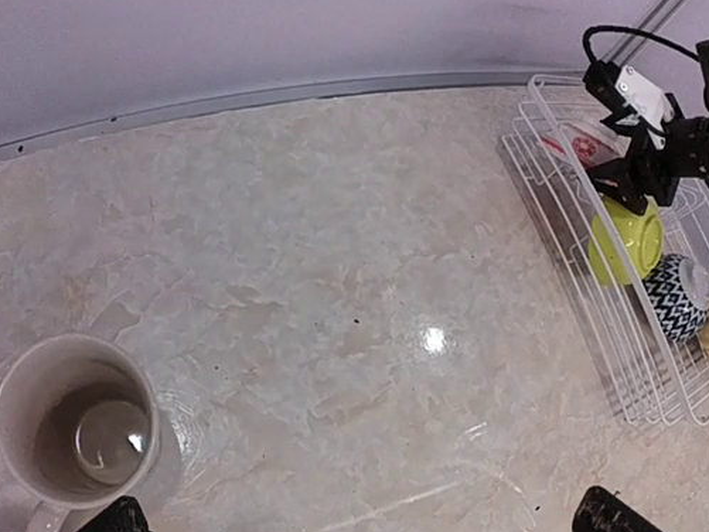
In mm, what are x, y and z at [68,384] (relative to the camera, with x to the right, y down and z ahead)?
(-186, 76, 283)

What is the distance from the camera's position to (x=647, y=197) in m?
0.458

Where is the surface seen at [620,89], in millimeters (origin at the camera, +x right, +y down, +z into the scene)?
(232, -155, 377)

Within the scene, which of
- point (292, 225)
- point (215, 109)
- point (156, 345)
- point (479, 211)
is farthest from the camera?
point (479, 211)

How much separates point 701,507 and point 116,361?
654mm

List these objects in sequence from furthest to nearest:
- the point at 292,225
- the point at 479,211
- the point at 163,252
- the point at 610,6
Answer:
the point at 610,6 → the point at 479,211 → the point at 292,225 → the point at 163,252

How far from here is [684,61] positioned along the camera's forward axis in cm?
65.2

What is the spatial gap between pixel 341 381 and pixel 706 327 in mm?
488

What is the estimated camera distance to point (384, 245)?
0.484 m

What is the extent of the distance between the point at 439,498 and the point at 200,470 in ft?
0.660

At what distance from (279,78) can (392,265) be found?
0.255 metres

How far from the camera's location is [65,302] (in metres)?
0.369

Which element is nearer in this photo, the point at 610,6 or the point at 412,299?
the point at 412,299

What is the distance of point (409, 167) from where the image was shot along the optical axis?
0.535 metres

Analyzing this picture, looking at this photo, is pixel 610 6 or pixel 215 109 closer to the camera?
pixel 215 109

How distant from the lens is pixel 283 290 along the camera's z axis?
0.432 metres

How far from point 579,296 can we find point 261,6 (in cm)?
46.0

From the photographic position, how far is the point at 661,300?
51.7cm

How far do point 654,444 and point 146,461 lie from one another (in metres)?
0.534

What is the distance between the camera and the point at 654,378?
1.710 ft

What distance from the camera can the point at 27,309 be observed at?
35.5 centimetres

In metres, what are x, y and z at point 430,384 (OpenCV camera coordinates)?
(0.069, 0.106, 0.437)

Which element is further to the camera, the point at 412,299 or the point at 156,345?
the point at 412,299
